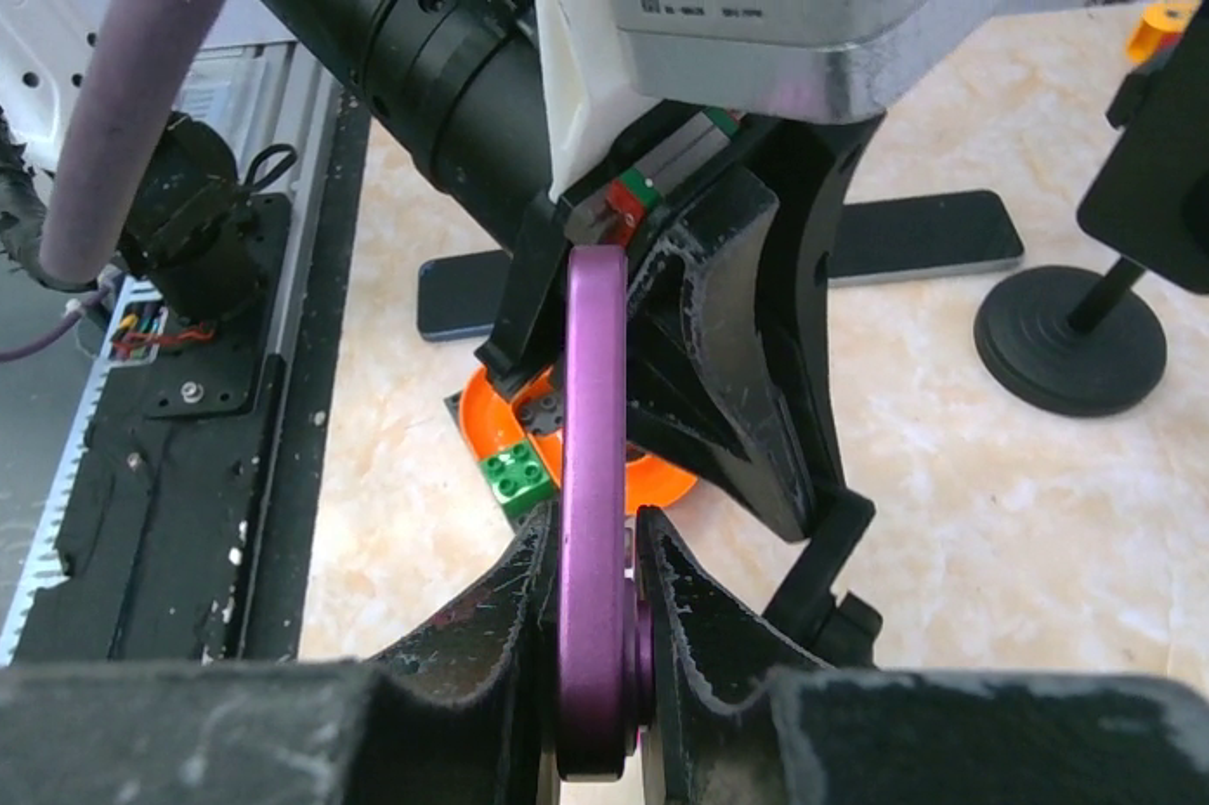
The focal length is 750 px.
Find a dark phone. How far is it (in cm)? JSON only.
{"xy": [941, 235], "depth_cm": 52.2}
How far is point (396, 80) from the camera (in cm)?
16.0
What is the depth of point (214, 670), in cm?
3.4
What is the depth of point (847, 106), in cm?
9.0
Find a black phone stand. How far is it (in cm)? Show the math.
Pixel: (1067, 333)
Opposite edges: (977, 350), (1162, 332)
Span in the image = √((1162 − 977)² + (350 − 332)²) = 186 px
Real span ≈ 11.2 cm
Distance from the camera = focal length × real span / span in the image = 750 × 11.2 / 186 = 45.2 cm
